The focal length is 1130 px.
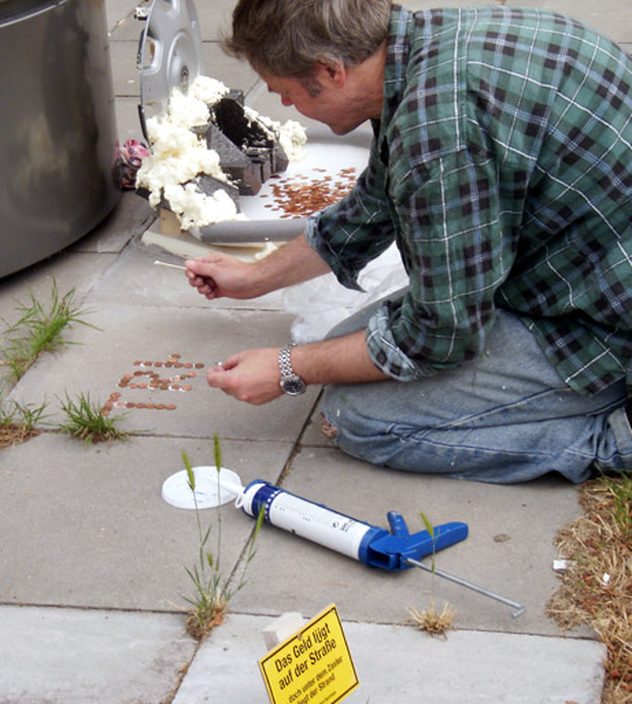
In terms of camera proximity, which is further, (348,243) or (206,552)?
(348,243)

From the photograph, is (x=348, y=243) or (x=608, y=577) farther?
(x=348, y=243)

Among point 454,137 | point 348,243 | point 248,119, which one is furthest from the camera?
point 248,119

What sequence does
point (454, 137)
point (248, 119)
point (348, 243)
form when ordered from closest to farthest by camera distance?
point (454, 137)
point (348, 243)
point (248, 119)

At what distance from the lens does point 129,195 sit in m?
4.73

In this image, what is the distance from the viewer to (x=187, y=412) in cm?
319

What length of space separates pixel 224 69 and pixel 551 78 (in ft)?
12.6

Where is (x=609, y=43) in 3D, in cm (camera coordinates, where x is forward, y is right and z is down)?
(253, 66, -70)

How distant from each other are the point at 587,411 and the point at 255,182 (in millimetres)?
1983

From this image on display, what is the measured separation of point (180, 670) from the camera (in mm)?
2216

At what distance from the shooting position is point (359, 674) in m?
2.16

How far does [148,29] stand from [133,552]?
2.24 metres

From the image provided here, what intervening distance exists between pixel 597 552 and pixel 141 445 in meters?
1.23

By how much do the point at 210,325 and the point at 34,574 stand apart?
132 cm

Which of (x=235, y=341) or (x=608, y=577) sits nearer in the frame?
(x=608, y=577)

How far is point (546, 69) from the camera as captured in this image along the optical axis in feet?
7.84

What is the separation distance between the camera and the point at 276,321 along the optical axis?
369 cm

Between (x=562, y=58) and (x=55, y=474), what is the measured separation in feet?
5.30

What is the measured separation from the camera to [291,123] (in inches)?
182

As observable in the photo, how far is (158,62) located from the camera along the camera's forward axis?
426 centimetres

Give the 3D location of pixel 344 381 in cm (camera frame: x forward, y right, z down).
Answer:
(278, 7, 7)

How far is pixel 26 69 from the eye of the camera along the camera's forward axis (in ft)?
12.0

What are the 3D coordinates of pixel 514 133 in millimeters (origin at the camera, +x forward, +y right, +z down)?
(2359, 417, -458)
